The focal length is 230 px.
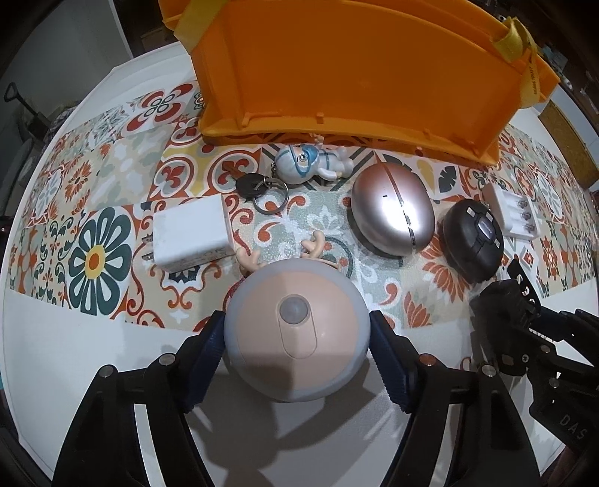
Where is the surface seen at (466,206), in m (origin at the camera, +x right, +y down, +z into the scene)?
(0.118, -0.034, 0.126)

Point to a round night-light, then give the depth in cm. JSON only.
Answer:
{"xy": [295, 330], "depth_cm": 9.2}

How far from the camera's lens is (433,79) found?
103 millimetres

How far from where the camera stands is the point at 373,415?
0.107m

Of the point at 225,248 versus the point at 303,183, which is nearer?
the point at 225,248

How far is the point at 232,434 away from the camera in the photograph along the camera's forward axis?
10.3 cm

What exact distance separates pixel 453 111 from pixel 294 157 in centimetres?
14.1

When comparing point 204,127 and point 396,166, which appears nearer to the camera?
point 396,166

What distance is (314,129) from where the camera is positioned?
154mm

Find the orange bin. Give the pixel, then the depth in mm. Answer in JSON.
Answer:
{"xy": [356, 75], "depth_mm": 115}

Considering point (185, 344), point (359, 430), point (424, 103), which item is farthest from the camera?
point (424, 103)

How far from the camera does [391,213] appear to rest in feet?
0.388

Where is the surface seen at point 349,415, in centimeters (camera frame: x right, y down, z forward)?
(3.0, 9.3, 10.8)

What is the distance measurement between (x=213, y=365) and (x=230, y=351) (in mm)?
11

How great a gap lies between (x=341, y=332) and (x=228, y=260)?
8.1 centimetres

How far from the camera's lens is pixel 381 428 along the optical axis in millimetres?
104

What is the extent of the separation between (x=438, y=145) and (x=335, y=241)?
13.1 cm

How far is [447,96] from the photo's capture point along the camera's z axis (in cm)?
11.4

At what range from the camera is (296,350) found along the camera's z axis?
9.0cm
